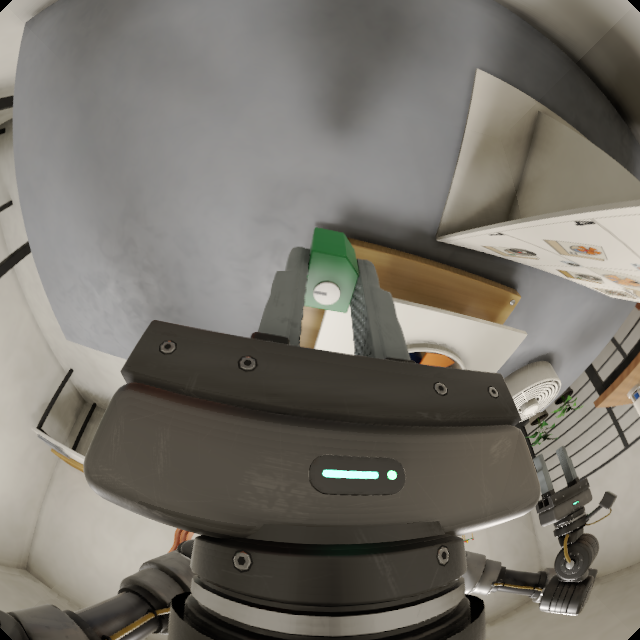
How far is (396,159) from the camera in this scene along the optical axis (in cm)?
21.2

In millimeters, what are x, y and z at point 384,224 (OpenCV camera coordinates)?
(66, -97, 256)

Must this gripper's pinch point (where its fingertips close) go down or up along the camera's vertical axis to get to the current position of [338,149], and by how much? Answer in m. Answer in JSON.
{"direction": "up", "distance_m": 0.126}

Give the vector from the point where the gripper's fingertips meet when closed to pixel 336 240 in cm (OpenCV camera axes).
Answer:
(0.3, -1.3, -1.3)

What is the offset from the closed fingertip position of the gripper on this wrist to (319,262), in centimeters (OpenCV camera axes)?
(-0.6, 0.2, -2.3)

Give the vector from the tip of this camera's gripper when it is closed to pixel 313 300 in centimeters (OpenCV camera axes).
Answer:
(-0.9, 1.9, -0.8)

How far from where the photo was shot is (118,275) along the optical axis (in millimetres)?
296

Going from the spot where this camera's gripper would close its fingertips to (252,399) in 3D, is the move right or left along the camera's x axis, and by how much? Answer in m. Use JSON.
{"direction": "left", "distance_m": 0.020}

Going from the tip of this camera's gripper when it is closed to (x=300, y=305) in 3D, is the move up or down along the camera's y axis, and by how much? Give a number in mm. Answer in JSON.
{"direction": "down", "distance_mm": 24}

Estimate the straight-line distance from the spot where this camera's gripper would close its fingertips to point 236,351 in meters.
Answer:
0.099

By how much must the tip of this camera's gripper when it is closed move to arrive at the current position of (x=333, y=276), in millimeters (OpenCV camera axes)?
(1, 8, -18)

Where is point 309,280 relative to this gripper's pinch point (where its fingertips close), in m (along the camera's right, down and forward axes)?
(-0.011, 0.009, -0.016)

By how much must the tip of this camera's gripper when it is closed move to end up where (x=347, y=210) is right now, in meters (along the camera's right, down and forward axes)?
(0.021, -0.079, 0.098)

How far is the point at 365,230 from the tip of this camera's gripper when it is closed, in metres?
0.134

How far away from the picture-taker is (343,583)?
0.024m

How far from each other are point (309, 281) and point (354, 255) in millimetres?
31

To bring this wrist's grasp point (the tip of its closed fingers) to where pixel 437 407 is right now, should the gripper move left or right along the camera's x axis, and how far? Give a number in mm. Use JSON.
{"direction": "right", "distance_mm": 24}

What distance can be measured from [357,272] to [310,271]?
0.023 metres

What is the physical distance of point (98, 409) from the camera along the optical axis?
231.3 centimetres

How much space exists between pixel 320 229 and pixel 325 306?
1.73 inches
